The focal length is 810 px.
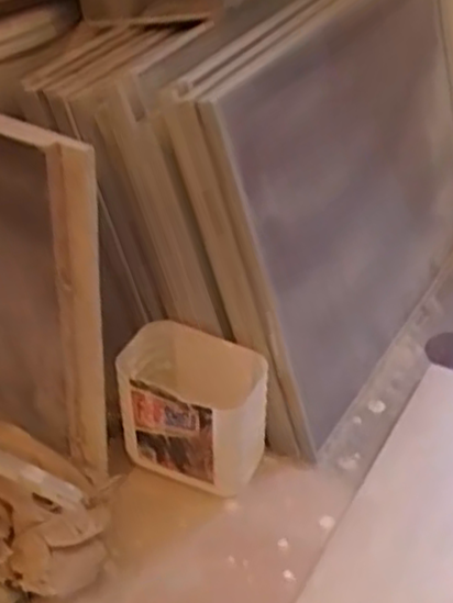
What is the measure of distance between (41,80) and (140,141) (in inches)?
6.60

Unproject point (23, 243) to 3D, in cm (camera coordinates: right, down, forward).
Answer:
(-22.6, -6.4, 91.2)

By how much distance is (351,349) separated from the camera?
3.869 ft

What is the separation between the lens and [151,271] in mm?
1104

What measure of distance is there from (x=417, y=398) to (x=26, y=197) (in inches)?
25.52

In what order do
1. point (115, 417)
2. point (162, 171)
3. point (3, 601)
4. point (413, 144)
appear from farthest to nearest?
point (413, 144), point (115, 417), point (162, 171), point (3, 601)

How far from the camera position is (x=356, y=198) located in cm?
117.3

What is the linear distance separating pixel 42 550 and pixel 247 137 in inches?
19.80

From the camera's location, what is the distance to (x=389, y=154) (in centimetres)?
126.6

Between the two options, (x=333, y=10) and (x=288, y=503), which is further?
(x=333, y=10)

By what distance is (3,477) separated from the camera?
0.894m

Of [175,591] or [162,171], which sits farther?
[162,171]

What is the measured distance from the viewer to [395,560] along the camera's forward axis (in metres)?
0.950

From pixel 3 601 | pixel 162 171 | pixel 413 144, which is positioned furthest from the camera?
pixel 413 144

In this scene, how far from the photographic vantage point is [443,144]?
4.681ft

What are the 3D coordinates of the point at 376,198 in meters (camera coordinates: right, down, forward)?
(0.219, -0.148, 1.230)

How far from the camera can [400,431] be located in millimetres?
1146

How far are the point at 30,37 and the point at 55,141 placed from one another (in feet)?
1.452

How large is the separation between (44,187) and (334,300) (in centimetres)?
46.5

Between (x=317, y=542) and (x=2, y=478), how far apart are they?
0.387 m

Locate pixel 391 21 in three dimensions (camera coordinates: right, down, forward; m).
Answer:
(0.238, -0.401, 1.249)

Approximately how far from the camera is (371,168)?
1.211 m

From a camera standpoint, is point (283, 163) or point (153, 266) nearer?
point (283, 163)
